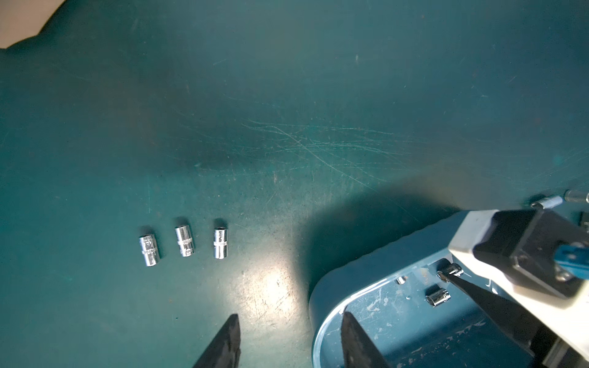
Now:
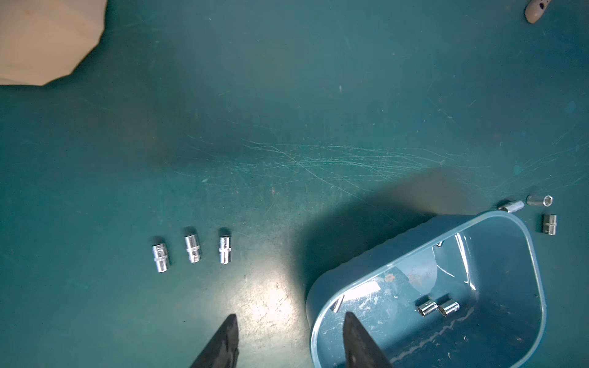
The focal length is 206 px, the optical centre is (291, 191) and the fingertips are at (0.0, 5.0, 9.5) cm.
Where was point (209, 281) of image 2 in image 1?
[203, 276]
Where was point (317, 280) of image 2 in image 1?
[322, 279]
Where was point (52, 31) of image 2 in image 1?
out of view
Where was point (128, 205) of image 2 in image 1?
[112, 191]
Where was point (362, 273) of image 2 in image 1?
[373, 275]
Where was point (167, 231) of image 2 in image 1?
[156, 222]
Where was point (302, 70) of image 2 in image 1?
[312, 35]
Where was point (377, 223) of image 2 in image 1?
[392, 218]
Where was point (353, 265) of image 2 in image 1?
[363, 264]
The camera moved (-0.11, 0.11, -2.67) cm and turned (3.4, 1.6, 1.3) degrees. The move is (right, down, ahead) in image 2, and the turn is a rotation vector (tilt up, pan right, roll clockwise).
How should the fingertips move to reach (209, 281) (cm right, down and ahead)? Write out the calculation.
Same point in image 1: (203, 276)
Lens distortion: small
With the camera's turn undone = (203, 276) rotated by (-3.4, -1.6, -1.3) degrees = (196, 294)
Disparity in x = 196 − 209 = -13 px
Pixels from centre = 196 − 291 = -95 px
Depth = (focal length × move right − pixels from centre × move ahead) ÷ disparity = (206 × (-0.11) − (-95) × (-2.67)) ÷ (-13) = (-22.66 − 253.65) ÷ (-13) = -276.31 ÷ (-13) = 21.3 cm
Right of the camera ≈ -8.6 cm
Down from the camera ≈ 8.6 cm
Offset = (right, down, depth) − fingertips = (-8.6, 8.6, 21.3) − (0.0, 5.0, 9.5) = (-8.6, 3.6, 11.8) cm
Between the fingers? no
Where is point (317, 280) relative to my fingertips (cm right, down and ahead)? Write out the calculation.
Same point in image 1: (322, 279)
Lens distortion: small
With the camera's turn undone = (322, 279) rotated by (-3.4, -1.6, -1.3) degrees = (319, 293)
Disparity in y = 293 − 280 = 13 px
Pixels from centre = 293 − 191 = 102 px
Depth = (focal length × move down − pixels from centre × move ahead) ÷ disparity = (206 × 0.11 − 102 × (-2.67)) ÷ 13 = (22.66 − (-272.34)) ÷ 13 = 295 ÷ 13 = 22.7 cm
Right of the camera ≈ 2.8 cm
Down from the camera ≈ 9.2 cm
Offset = (right, down, depth) − fingertips = (2.8, 9.2, 22.7) − (0.0, 5.0, 9.5) = (2.8, 4.2, 13.2) cm
Between the fingers? no
